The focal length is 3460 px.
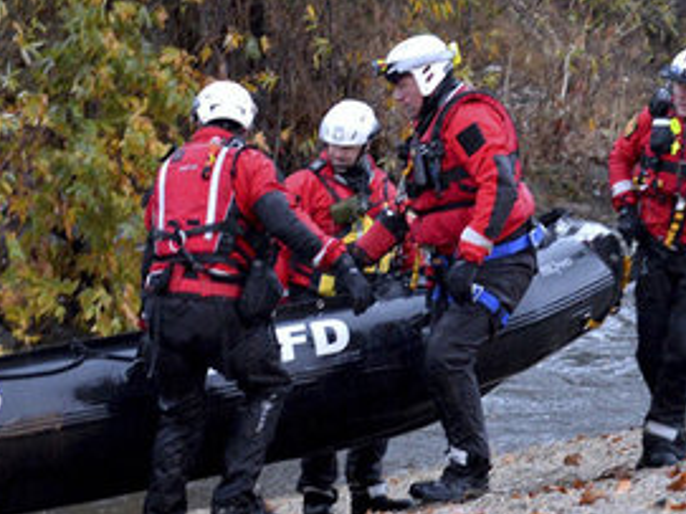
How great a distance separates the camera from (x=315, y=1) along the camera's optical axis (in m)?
24.6

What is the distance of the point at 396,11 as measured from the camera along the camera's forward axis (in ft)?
81.2

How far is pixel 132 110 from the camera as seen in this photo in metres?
22.1

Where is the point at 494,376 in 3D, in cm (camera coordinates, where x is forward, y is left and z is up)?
(1839, -80, -63)

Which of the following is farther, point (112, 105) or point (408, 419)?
point (112, 105)

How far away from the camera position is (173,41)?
2494 cm

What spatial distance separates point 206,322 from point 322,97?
36.6 ft

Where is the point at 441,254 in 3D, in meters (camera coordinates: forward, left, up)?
(15.27, -0.43, 0.01)

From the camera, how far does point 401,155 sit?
15.8m

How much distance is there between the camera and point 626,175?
16.3 meters

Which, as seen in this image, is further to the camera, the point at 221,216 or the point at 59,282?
the point at 59,282

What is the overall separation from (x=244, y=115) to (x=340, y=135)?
2111mm

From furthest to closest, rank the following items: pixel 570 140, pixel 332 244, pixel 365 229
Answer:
1. pixel 570 140
2. pixel 365 229
3. pixel 332 244

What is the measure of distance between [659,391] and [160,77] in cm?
692

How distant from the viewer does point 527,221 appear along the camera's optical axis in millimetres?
15201

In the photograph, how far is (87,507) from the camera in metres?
21.1

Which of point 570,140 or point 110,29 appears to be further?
point 570,140

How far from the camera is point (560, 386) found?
27186 millimetres

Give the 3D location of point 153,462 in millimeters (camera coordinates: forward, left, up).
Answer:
(14790, 811, -876)

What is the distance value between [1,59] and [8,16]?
506mm

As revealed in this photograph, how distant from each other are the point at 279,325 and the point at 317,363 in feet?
1.23

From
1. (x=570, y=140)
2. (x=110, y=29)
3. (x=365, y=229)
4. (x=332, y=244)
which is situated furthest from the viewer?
(x=570, y=140)

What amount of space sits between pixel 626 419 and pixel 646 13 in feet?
40.6
